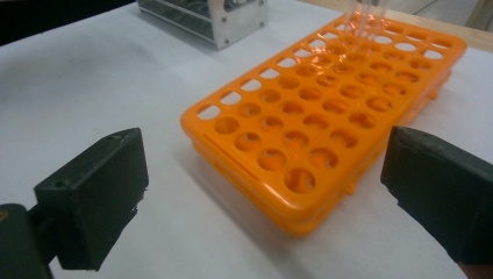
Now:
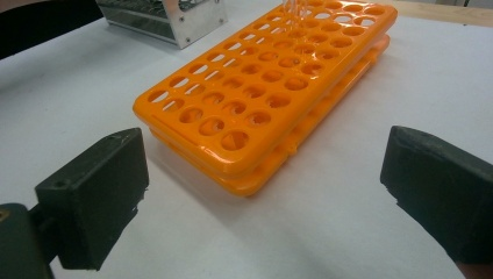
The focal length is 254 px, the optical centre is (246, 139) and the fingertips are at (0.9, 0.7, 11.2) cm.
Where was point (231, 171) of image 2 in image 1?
[297, 217]
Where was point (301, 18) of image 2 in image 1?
[359, 39]
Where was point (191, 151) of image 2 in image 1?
[250, 185]
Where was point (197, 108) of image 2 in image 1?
[253, 134]
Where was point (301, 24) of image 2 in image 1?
[361, 47]
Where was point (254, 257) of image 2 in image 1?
out of view
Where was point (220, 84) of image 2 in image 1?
[277, 107]
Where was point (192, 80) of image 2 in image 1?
[245, 98]
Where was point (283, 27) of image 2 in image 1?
[340, 47]
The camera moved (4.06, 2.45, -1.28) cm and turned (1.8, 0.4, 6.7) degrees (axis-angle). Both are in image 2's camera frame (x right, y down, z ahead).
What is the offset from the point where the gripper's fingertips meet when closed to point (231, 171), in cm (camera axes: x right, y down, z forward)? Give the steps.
In image 1: (297, 217)
Lens distortion: small
Corrected for the turn = (297, 217) rotated by (-1.8, -0.4, -6.7) degrees = (305, 219)
Disparity in x = 305 - 231 = 74 px
Pixels from centre = 305 - 246 = 59 px
Depth = (focal length * move right - pixels from centre * move ahead) / disparity = (254 * 4.06 - 59 * (-1.28)) / 74 = (1031.24 - (-75.52)) / 74 = 1106.76 / 74 = 15.0 cm
Right of the camera = (x - centre x) * depth / focal length = (231 - 246) * 15.0 / 254 = -0.9 cm
Down from the camera = (y - centre y) * depth / focal length = (171 - 139) * 15.0 / 254 = 1.9 cm
Offset = (right, down, depth) - fingertips = (-0.9, 1.9, 15.0) - (0.9, 0.7, 11.2) = (-1.8, 1.2, 3.8) cm
Would closing now pinch that exact spot? no
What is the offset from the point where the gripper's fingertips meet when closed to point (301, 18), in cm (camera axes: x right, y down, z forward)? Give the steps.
In image 1: (359, 39)
Lens distortion: small
Corrected for the turn = (359, 39) rotated by (-1.8, -0.4, -6.7) degrees = (344, 36)
Disparity in x = 344 - 301 = 43 px
Pixels from centre = 344 - 246 = 98 px
Depth = (focal length * move right - pixels from centre * move ahead) / disparity = (254 * 4.06 - 98 * (-1.28)) / 43 = (1031.24 - (-125.44)) / 43 = 1156.68 / 43 = 26.9 cm
Right of the camera ~ 6.0 cm
Down from the camera ~ -13.0 cm
Offset = (right, down, depth) - fingertips = (6.0, -13.0, 26.9) - (0.9, 0.7, 11.2) = (5.1, -13.7, 15.7) cm
Would closing now pinch that exact spot? no
